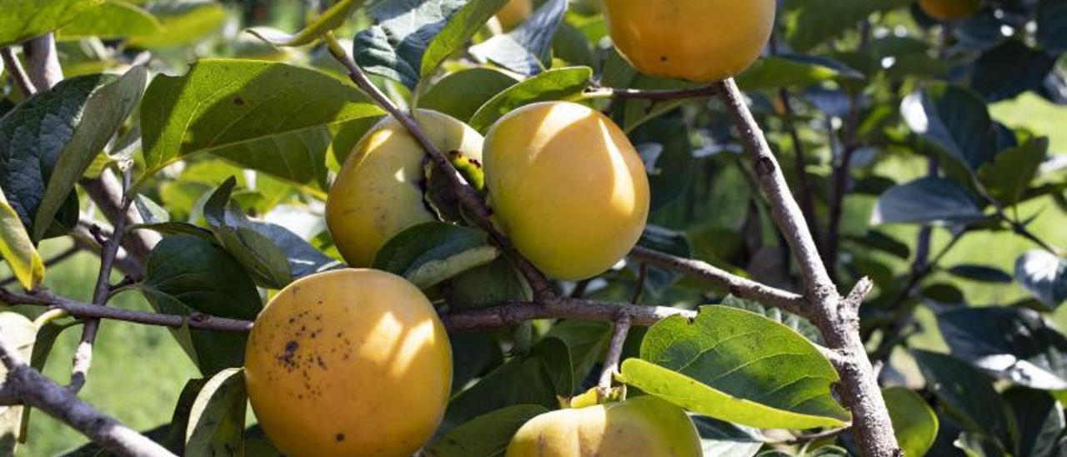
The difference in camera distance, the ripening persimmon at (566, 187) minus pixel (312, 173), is -19.5 cm.
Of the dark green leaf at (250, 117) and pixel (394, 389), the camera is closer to pixel (394, 389).
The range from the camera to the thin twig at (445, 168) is 72.1 cm.
